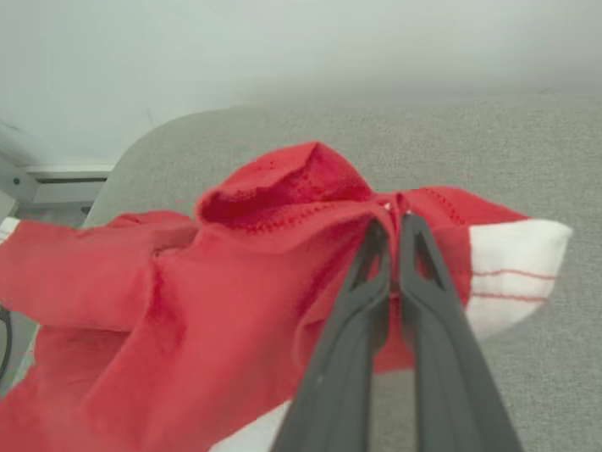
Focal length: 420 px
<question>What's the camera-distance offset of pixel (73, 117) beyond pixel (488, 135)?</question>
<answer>387 mm</answer>
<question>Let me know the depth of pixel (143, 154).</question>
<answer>411 mm</answer>
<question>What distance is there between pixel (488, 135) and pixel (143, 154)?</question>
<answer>308 mm</answer>
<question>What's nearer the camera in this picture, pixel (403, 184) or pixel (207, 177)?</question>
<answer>pixel (403, 184)</answer>
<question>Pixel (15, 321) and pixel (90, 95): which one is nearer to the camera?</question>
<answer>pixel (90, 95)</answer>
